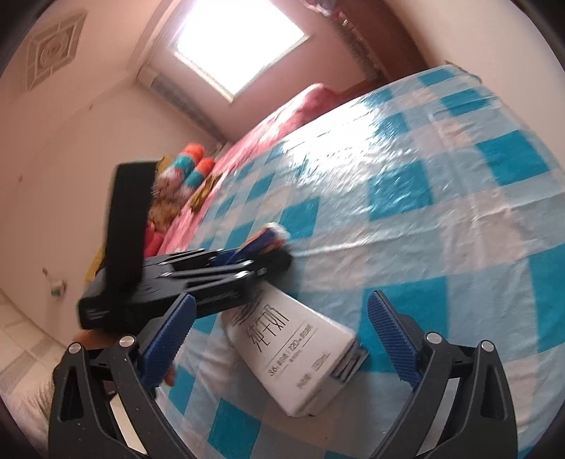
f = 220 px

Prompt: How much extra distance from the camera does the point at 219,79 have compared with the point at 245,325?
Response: 2277 mm.

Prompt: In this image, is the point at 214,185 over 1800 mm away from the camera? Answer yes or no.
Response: No.

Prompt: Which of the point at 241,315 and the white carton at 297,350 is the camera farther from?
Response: The point at 241,315.

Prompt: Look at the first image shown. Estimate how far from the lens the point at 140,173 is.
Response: 110 mm.

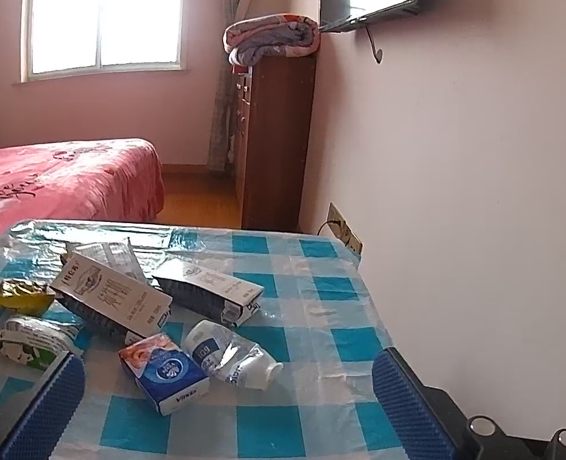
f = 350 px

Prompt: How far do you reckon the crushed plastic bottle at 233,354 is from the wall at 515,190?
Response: 501 mm.

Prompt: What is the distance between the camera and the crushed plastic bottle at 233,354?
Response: 324 mm.

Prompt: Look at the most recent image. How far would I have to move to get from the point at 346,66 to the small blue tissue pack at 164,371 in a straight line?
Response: 1255 mm.

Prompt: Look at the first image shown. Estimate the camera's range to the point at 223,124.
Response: 2914 mm.

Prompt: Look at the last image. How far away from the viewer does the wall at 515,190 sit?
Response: 491 mm.

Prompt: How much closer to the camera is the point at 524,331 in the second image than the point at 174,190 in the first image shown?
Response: 1618 mm.

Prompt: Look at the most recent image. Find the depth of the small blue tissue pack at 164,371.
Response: 277 mm.

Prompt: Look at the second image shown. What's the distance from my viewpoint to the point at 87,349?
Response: 309 mm.

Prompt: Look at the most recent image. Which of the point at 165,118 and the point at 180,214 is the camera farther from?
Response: The point at 165,118.

